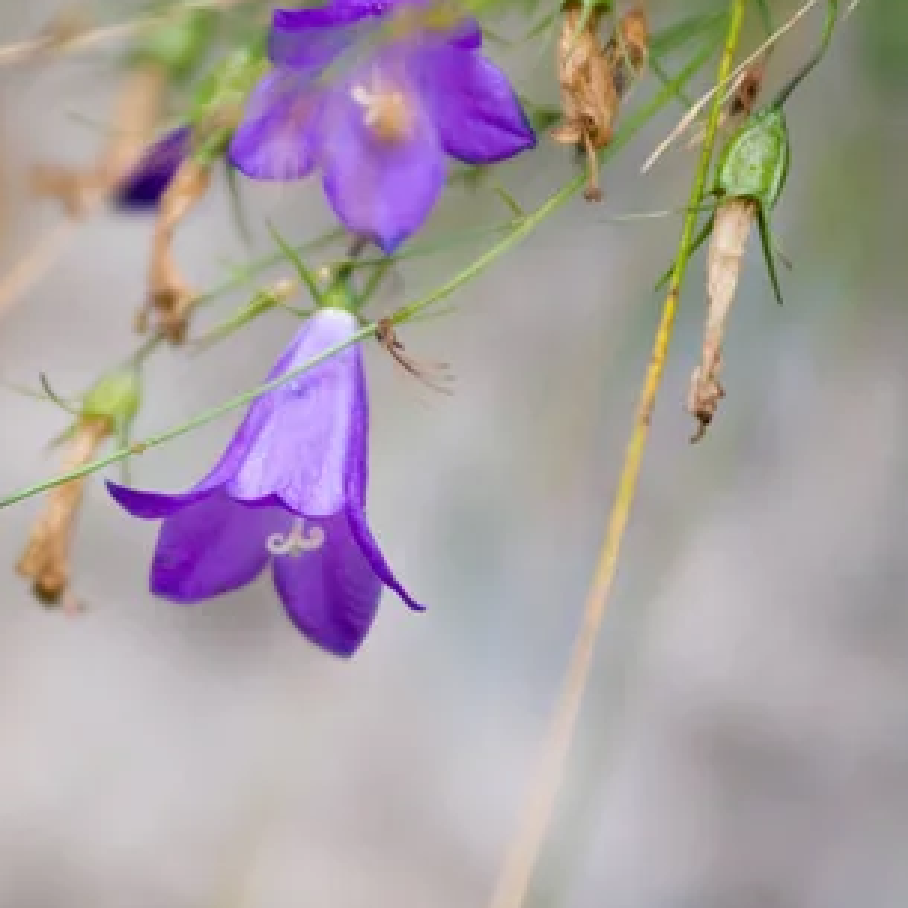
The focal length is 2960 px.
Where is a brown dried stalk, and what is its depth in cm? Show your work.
Pixel: (718, 305)
Edges: (695, 442), (736, 200)
Span in pixels = sqrt((736 - 695)**2 + (442 - 200)**2) = 245 px
Actual span ~ 1.5 cm
Distance = focal length * actual span / span in pixels = 2960 * 1.5 / 245 = 18.1 cm
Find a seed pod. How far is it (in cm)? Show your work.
Pixel: (730, 242)
Edges: (692, 439), (769, 108)
Span in pixels = sqrt((769 - 692)**2 + (439 - 108)**2) = 340 px
Actual span ~ 2.1 cm
Distance = focal length * actual span / span in pixels = 2960 * 2.1 / 340 = 18.3 cm
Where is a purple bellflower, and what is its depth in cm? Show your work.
Pixel: (287, 501)
Edges: (245, 584), (340, 308)
Span in pixels = sqrt((340 - 245)**2 + (584 - 308)**2) = 292 px
Actual span ~ 2.0 cm
Distance = focal length * actual span / span in pixels = 2960 * 2.0 / 292 = 20.3 cm
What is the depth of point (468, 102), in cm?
19.0
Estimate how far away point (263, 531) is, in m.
0.203
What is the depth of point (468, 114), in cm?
19.1
